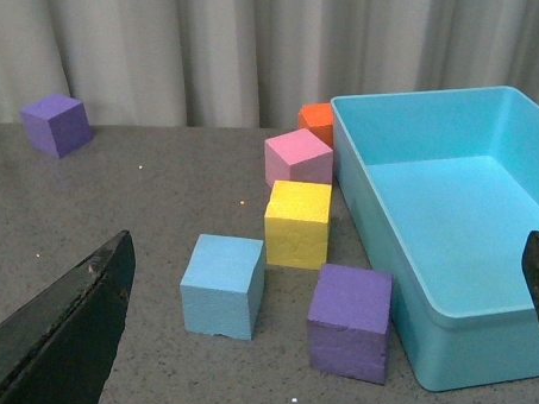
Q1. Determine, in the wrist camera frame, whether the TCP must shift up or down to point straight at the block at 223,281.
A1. Down from the camera's view.

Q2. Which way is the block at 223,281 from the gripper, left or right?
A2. I'm going with left.

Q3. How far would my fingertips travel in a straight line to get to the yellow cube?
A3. That's about 34.8 cm.

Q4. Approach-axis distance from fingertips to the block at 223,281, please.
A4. 20.2 cm.

